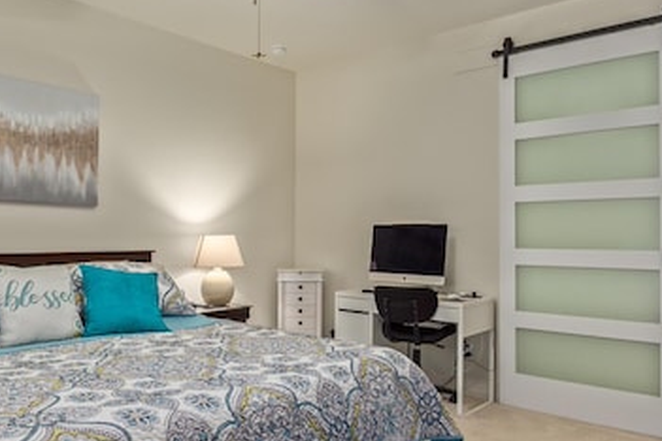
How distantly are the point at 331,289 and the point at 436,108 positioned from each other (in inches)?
69.3

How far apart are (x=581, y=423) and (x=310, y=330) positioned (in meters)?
2.08

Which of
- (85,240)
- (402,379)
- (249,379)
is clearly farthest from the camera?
(85,240)

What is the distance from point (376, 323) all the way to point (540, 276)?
124 centimetres

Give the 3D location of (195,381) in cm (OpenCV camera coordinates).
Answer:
(-45, 53, 191)

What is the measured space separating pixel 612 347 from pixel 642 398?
0.32 m

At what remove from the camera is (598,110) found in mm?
3859

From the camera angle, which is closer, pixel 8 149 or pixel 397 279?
pixel 8 149

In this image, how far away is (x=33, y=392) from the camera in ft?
5.65

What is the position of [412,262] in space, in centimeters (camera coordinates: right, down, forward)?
(58, 32, 444)

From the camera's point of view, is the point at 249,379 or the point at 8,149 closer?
the point at 249,379

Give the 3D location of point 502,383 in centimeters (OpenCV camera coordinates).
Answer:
(117, 113, 420)

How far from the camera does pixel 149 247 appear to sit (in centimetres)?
417

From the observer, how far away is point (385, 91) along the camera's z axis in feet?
15.9

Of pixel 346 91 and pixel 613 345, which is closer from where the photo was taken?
pixel 613 345

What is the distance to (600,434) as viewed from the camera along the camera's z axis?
3.60m

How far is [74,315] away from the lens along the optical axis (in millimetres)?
2827

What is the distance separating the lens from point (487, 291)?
431cm

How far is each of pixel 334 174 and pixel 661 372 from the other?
108 inches

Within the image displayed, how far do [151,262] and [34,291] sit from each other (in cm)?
132

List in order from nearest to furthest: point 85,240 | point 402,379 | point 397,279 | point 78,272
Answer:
1. point 402,379
2. point 78,272
3. point 85,240
4. point 397,279

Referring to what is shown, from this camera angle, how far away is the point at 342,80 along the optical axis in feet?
16.8

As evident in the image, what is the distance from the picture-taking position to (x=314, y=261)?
526 cm
